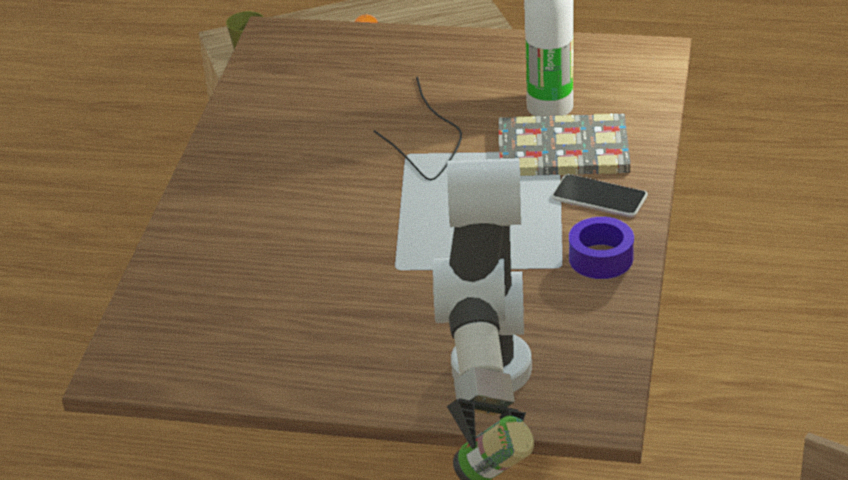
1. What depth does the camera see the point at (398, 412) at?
Around 274 centimeters.
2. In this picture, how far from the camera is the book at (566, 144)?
Around 324 centimeters.
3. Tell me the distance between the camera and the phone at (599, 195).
Around 313 centimeters.
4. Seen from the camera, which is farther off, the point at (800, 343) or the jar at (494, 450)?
The point at (800, 343).
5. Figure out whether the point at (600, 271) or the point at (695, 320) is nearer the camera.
The point at (600, 271).
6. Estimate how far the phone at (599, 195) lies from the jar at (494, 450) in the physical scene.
Around 80 centimeters.
